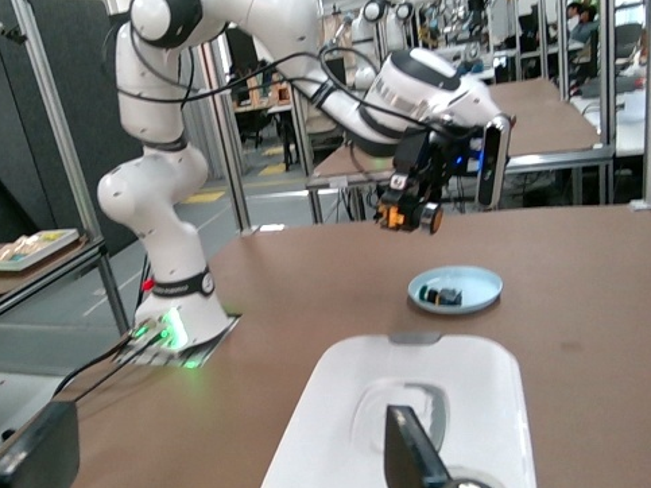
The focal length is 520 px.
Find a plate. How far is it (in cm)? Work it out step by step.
Position in the image: (479, 285)
Endpoints: (409, 290), (500, 290)
Size in the image = 500 − 409 = 91 px
Real size ≈ 17.8 cm
Distance = focal length × real size ÷ size in the image = 520 × 17.8 ÷ 91 = 101.7 cm
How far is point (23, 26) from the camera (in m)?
1.592
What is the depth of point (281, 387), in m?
0.888
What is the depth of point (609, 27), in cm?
175.2
